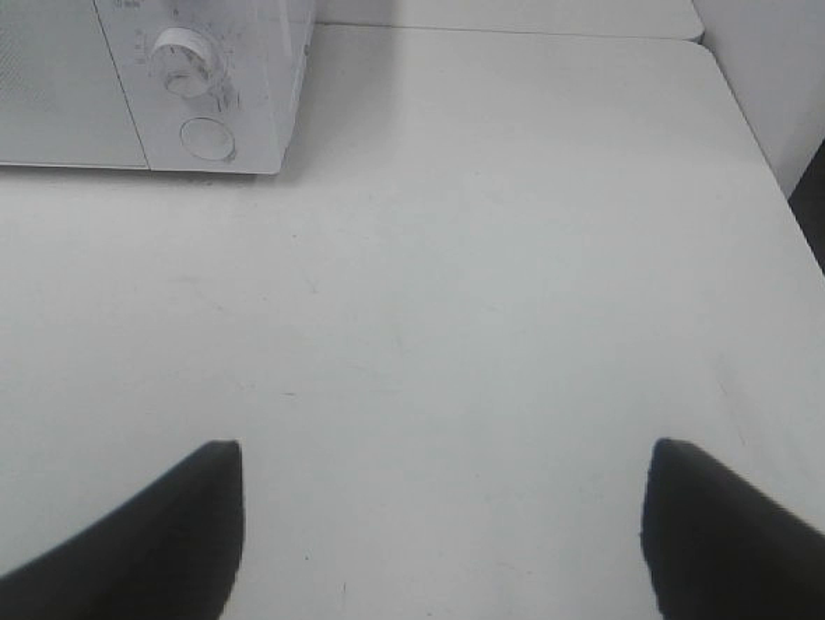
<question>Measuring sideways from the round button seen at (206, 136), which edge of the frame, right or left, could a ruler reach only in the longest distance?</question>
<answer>right</answer>
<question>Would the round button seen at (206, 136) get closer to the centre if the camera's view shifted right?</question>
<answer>no</answer>
